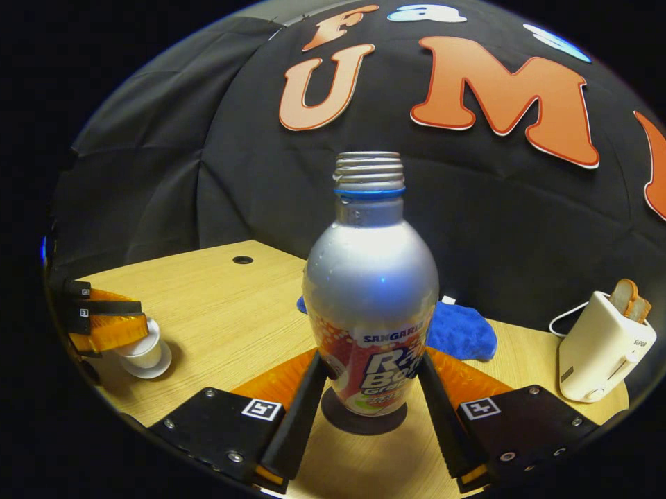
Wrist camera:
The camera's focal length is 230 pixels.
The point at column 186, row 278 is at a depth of 0.414 m.
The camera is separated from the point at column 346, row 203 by 0.077 m.
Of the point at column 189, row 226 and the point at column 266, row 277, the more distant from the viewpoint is the point at column 189, row 226.
